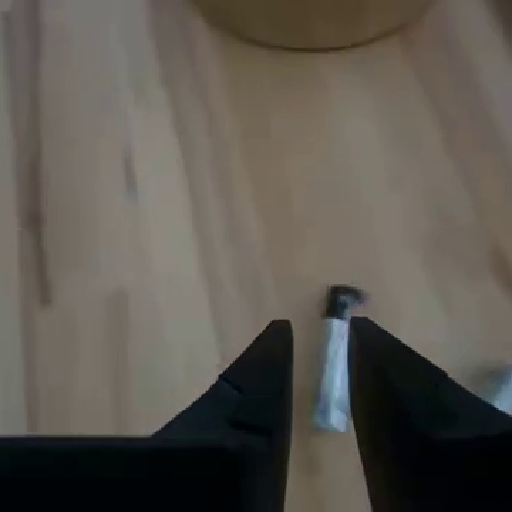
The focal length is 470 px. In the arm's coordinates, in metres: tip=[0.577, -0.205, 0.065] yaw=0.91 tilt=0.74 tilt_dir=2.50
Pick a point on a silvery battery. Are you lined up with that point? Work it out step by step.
Silvery battery: at (334, 373)
Where the gripper would land if lowered straight down: (296, 374)
Gap right in the image: about 0.013 m
Gap up in the image: about -0.002 m
Image right, in the arm's axes = (cos(yaw), sin(yaw)) = (cos(0.91), sin(0.91)) = (0.614, 0.790)
Image up, in the arm's axes = (-sin(yaw), cos(yaw)) = (-0.790, 0.614)
Move = gap right * image right + gap up * image up = 0.013 * (0.614, 0.790) + (-0.002) * (-0.790, 0.614) = (0.010, 0.009) m
Goal = tip + move = (0.577, -0.205) + (0.010, 0.009) = (0.587, -0.196) m
Distance to move = sqrt(0.010^2 + 0.009^2) = 0.013 m
Lined up (within 0.02 m)? 0.013 < 0.02, so yes
